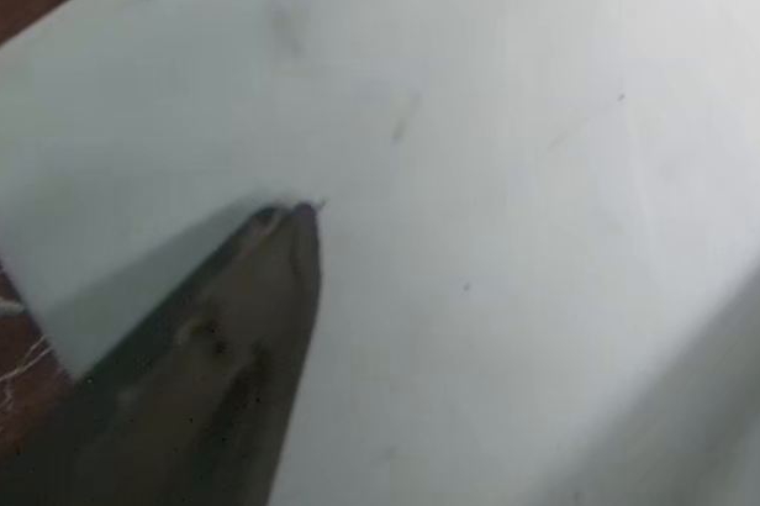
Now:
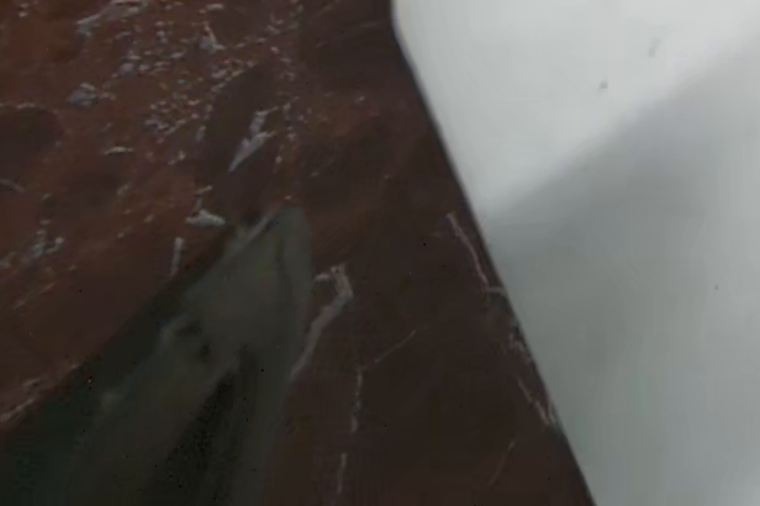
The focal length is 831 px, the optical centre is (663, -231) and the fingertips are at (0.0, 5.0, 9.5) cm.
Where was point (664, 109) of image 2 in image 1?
[429, 218]
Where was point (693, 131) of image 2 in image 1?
[485, 246]
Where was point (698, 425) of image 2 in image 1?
out of view
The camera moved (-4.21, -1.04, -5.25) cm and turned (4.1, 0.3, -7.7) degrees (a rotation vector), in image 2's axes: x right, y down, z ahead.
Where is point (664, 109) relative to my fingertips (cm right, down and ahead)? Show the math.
Match in image 1: (429, 218)
Lens distortion: small
Without the rotation = (429, 218) rotated by (-4.1, -0.3, 7.7) degrees = (350, 261)
Parallax in x = 350 - 664 = -314 px
Pixels from centre = 350 - 663 = -313 px
Depth = (focal length × move right - pixels from centre × move ahead) / parallax = (831 × (-4.21) - (-313) × (-5.25)) / (-314) = (-3498.51 - 1643.25) / (-314) = -5141.76 / (-314) = 16.4 cm
Right of the camera ≈ 0.0 cm
Down from the camera ≈ 6.3 cm
From the fingertips = (right, down, depth) - fingertips = (0.0, 6.3, 16.4) - (0.0, 5.0, 9.5) = (0.0, 1.3, 6.9) cm
Between the fingers? no
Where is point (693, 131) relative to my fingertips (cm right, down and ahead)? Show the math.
Match in image 1: (485, 246)
Lens distortion: small
Without the rotation = (485, 246) rotated by (-4.1, -0.3, 7.7) degrees = (403, 299)
Parallax in x = 403 - 693 = -290 px
Pixels from centre = 403 - 663 = -260 px
Depth = (focal length × move right - pixels from centre × move ahead) / parallax = (831 × (-4.21) - (-260) × (-5.25)) / (-290) = (-3498.51 - 1365) / (-290) = -4863.51 / (-290) = 16.8 cm
Right of the camera ≈ 0.6 cm
Down from the camera ≈ 6.9 cm
From the fingertips = (right, down, depth) - fingertips = (0.6, 6.9, 16.8) - (0.0, 5.0, 9.5) = (0.6, 1.9, 7.3) cm
Between the fingers? no
